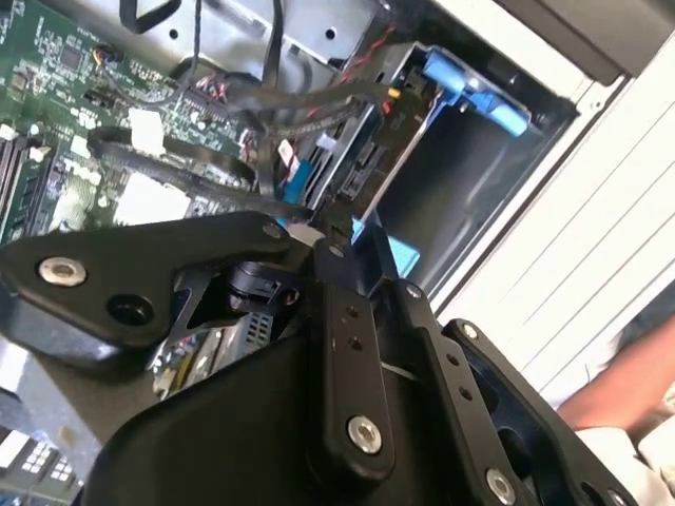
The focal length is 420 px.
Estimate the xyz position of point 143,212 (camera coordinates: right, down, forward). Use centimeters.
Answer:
(-14.4, -3.0, 31.0)

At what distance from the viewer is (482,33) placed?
14.3cm

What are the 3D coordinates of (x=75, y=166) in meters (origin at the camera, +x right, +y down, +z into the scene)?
(-0.189, -0.063, 0.299)

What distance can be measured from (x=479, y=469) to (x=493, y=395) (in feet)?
0.132

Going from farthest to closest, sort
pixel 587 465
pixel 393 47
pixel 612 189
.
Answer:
1. pixel 612 189
2. pixel 393 47
3. pixel 587 465

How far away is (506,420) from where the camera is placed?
0.320 ft

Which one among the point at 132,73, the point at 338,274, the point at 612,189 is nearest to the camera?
the point at 338,274

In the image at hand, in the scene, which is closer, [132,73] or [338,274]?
[338,274]

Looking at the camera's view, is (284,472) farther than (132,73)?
No

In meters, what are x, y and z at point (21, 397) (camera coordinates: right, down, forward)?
(-0.052, 0.024, 0.068)

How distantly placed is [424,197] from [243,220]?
0.169 m

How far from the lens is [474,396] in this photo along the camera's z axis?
0.082 m

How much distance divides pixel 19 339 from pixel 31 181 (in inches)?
11.12

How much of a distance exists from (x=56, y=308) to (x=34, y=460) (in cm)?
34.6

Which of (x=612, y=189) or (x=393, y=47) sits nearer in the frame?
(x=393, y=47)

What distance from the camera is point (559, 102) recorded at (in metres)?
0.161

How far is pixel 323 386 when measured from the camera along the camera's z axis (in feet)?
0.229

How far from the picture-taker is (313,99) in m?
0.134

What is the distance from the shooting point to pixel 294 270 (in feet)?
0.353

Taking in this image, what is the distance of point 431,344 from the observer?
9.4 cm

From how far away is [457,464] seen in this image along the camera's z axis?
0.067 meters

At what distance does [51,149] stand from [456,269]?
0.937 feet

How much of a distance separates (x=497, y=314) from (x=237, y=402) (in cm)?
38.4
